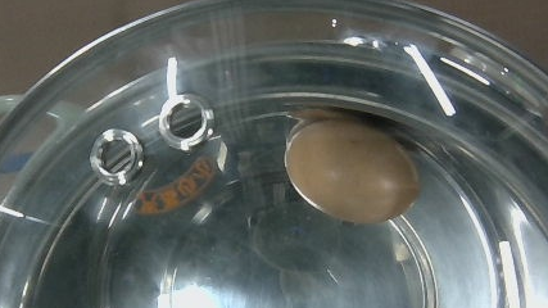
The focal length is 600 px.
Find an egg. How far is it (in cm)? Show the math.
Location: (348, 168)
Edges: (286, 170), (416, 170)
Size in the image = 416 - 286 = 130 px
Real size ≈ 5.3 cm
Depth = focal length · real size / size in the image = 600 · 5.3 / 130 = 24.5 cm
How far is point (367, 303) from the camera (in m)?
0.287
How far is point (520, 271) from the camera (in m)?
0.244
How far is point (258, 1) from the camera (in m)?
0.191
